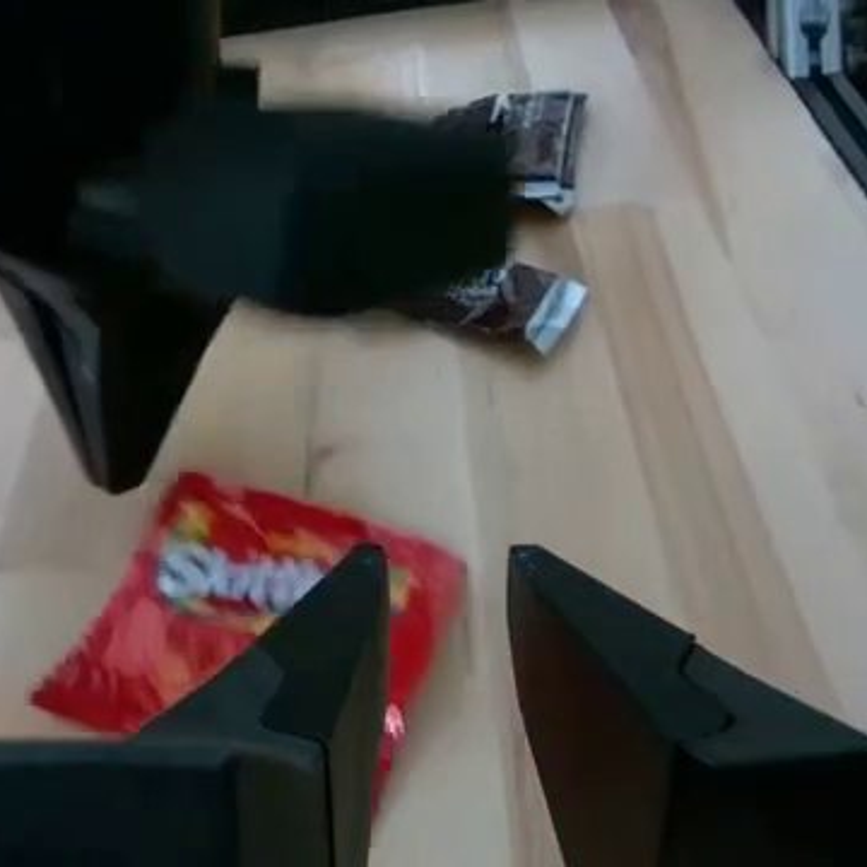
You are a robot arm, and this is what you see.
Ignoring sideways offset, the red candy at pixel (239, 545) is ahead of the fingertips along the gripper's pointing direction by 8 cm.
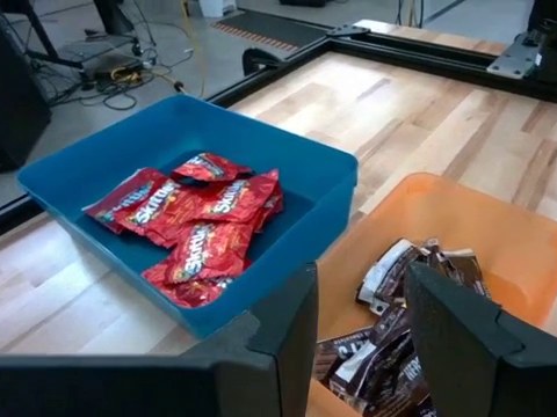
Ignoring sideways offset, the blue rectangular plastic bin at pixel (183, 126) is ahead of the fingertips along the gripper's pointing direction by 35 cm.
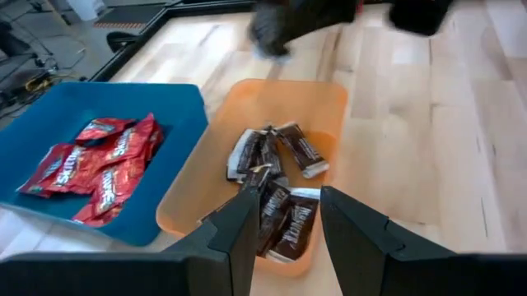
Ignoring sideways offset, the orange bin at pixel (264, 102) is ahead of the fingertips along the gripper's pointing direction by 22 cm.
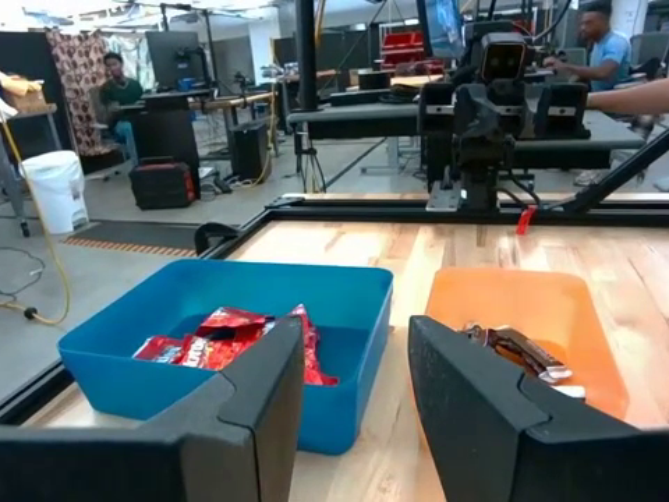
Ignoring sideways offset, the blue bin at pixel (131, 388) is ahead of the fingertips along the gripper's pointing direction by 20 cm.
